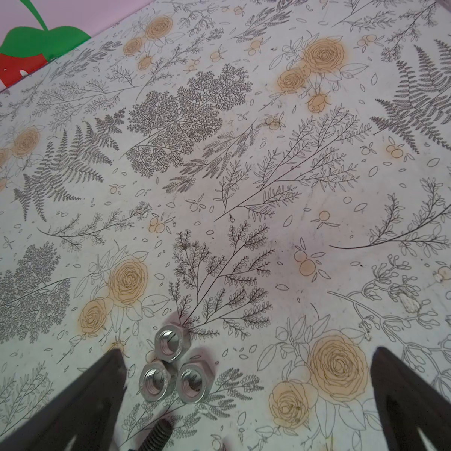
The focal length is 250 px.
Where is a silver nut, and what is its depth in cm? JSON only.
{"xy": [193, 384], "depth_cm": 18.8}
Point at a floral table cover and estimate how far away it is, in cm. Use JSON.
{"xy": [301, 177], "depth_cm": 22.5}
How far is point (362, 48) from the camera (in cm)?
25.4
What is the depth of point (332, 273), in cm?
19.5
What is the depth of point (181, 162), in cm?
25.8
